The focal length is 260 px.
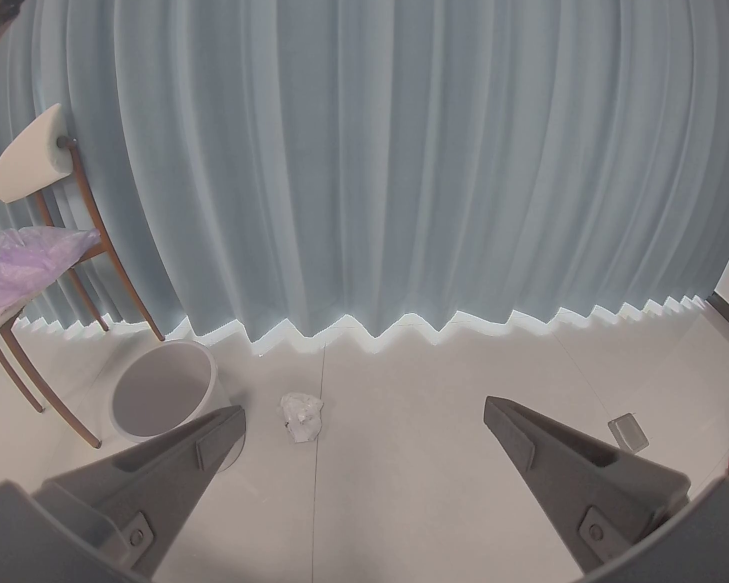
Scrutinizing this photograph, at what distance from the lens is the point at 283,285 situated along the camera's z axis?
0.736 metres

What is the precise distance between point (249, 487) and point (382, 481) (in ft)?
0.918

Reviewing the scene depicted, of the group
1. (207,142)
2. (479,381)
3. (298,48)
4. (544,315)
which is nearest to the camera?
(298,48)

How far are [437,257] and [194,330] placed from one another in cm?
78.8

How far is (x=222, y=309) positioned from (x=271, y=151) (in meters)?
0.543

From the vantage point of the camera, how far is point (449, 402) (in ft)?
1.949

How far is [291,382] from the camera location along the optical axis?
66.7 centimetres

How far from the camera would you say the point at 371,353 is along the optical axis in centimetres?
73.7

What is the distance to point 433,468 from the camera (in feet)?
1.545

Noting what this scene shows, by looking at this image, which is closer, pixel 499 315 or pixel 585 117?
pixel 585 117

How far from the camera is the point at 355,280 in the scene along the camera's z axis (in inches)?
27.48

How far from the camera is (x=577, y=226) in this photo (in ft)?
1.891

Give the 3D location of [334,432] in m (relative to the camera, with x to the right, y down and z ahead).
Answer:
(-0.069, 0.323, 0.552)

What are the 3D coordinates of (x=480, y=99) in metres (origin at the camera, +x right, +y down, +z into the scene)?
(0.229, -0.379, 0.410)

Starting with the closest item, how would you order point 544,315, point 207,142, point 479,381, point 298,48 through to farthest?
point 298,48
point 207,142
point 479,381
point 544,315

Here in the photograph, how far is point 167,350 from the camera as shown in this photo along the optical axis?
18.49 inches

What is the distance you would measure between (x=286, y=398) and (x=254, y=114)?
644 millimetres

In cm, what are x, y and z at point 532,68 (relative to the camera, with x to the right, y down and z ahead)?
(34.6, -45.6, 36.3)

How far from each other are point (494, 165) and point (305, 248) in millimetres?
481

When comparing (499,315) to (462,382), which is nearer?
(462,382)

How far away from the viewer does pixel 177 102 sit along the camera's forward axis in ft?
1.422

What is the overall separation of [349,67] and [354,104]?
80 mm

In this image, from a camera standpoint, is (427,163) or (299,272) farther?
(299,272)
